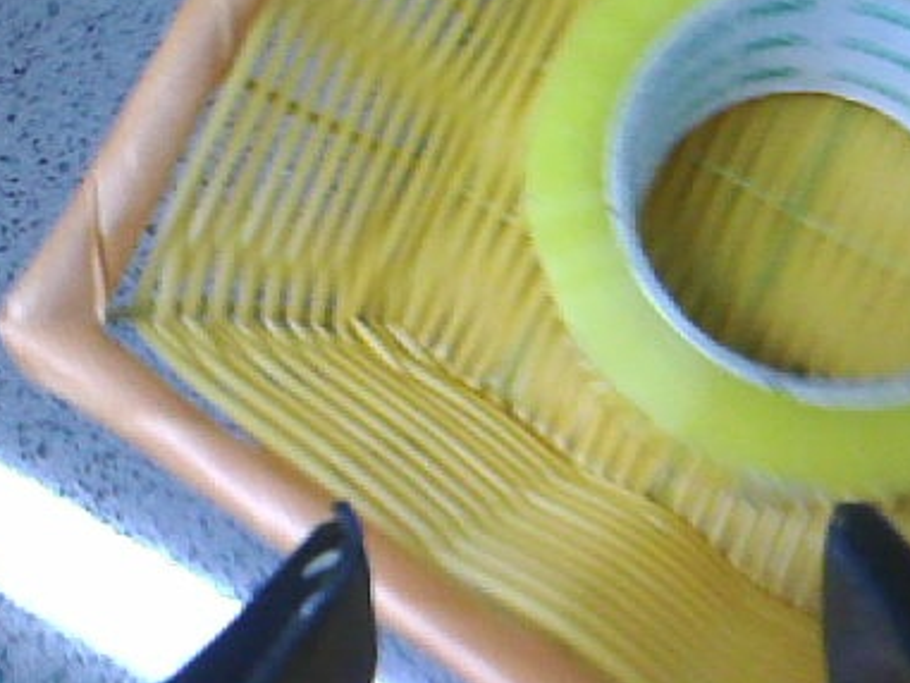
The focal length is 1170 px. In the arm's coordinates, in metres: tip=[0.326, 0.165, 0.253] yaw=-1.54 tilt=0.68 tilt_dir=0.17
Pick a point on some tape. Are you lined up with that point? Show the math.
Tape: pixel (889, 8)
Going straight down, the gripper lands at: (647, 621)
Error right in the picture ≈ 0.051 m
Error up in the picture ≈ 0.112 m
Picture right, in the arm's axes = (cos(yaw), sin(yaw)) = (cos(-1.54), sin(-1.54)) = (0.031, -1.000)
Picture up, in the arm's axes = (-sin(yaw), cos(yaw)) = (1.000, 0.031)
Move = error right * picture right + error up * picture up = 0.051 * (0.031, -1.000) + 0.112 * (1.000, 0.031) = (0.114, -0.048) m
New position = tip + move = (0.326, 0.165) + (0.114, -0.048) = (0.440, 0.117) m
Length of the move = sqrt(0.114^2 + (-0.048)^2) = 0.124 m
Lined up (within 0.02 m)? 0.124 >= 0.02, so no
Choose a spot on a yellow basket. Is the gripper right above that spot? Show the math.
Yellow basket: pixel (316, 144)
Going straight down, the gripper lands at: (647, 621)
Error right in the picture ≈ -0.064 m
Error up in the picture ≈ 0.097 m
Picture right, in the arm's axes = (cos(yaw), sin(yaw)) = (cos(-1.54), sin(-1.54)) = (0.031, -1.000)
Picture up, in the arm's axes = (-sin(yaw), cos(yaw)) = (1.000, 0.031)
Move = error right * picture right + error up * picture up = -0.064 * (0.031, -1.000) + 0.097 * (1.000, 0.031) = (0.095, 0.067) m
New position = tip + move = (0.326, 0.165) + (0.095, 0.067) = (0.421, 0.232) m
Length of the move = sqrt(0.095^2 + 0.067^2) = 0.116 m
Lined up (within 0.02 m)? 0.116 >= 0.02, so no
